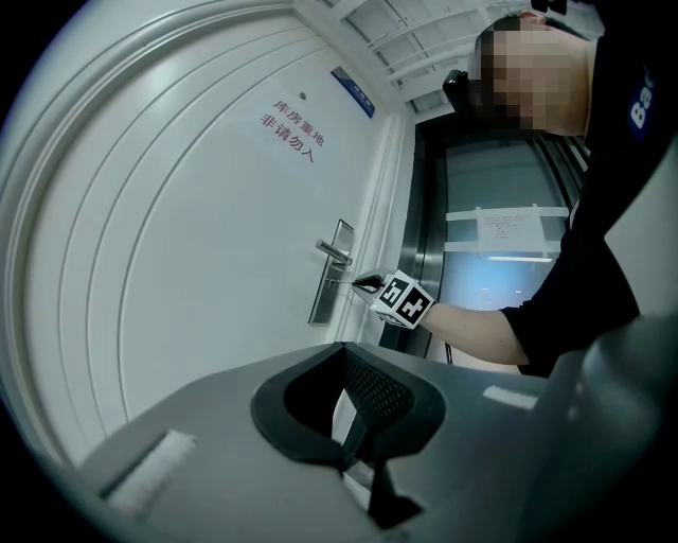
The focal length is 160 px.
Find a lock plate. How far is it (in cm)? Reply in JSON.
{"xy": [328, 286], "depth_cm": 46.6}
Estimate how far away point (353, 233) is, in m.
0.533
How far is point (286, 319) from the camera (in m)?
0.381
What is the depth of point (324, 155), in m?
0.439
